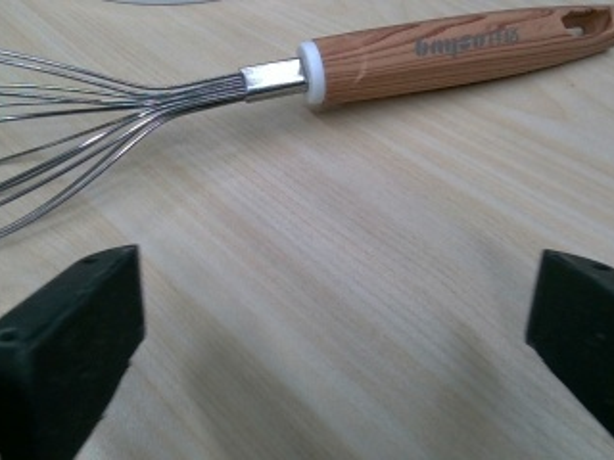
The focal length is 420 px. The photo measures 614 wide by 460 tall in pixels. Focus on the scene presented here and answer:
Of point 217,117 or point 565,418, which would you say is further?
point 217,117

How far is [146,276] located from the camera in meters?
0.12

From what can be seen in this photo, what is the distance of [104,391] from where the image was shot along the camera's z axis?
69mm

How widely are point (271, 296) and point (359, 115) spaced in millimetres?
72

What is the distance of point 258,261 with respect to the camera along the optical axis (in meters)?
0.12

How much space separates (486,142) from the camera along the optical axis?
14.3 cm

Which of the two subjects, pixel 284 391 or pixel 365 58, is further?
pixel 365 58

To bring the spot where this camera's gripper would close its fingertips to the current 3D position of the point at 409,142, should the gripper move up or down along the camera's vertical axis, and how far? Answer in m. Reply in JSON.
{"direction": "up", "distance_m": 0.036}

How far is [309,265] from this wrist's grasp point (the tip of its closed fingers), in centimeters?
1.1

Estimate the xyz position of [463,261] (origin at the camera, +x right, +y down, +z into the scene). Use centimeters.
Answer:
(4.5, 0.9, 12.3)

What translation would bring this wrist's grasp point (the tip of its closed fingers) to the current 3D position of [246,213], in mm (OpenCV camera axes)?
(-24, -12, 18)

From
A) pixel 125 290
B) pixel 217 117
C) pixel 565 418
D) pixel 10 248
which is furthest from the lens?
pixel 217 117

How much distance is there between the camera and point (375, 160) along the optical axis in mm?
139

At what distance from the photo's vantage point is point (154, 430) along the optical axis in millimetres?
102

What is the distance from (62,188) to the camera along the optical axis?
0.443 ft

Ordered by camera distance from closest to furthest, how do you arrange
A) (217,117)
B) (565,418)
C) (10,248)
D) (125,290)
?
1. (125,290)
2. (565,418)
3. (10,248)
4. (217,117)

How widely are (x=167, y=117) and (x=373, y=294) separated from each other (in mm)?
83

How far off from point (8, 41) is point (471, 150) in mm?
186

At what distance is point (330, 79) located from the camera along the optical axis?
5.11 inches

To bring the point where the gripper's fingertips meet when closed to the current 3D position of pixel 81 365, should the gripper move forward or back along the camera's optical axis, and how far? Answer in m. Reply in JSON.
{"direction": "back", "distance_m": 0.051}

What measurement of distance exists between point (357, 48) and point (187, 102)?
0.06m

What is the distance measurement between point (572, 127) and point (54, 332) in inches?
6.38

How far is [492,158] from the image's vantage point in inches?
5.50

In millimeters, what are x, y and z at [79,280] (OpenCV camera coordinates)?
(-37, 8, 67)

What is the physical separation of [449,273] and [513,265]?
19 mm

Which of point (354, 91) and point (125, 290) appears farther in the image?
point (354, 91)

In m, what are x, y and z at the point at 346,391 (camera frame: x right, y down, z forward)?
(0.010, 0.041, 0.106)
